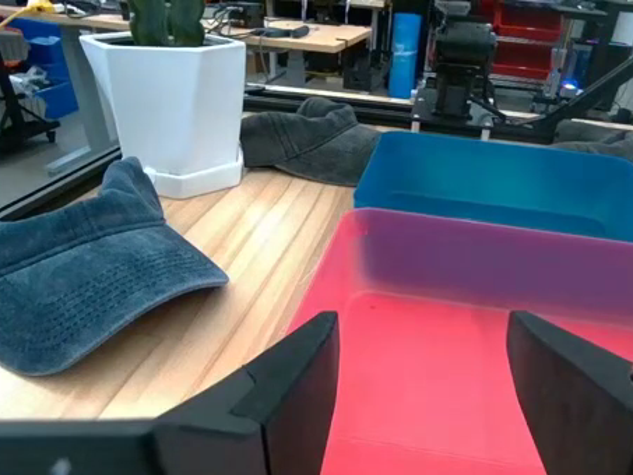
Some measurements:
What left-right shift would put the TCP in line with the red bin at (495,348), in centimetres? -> 6.6 centimetres to the right
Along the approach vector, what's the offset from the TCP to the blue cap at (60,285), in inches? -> approximately 6.0 inches
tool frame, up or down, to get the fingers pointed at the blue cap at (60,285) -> down
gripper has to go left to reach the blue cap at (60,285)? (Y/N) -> Y
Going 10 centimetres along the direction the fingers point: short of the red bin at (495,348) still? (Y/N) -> Y
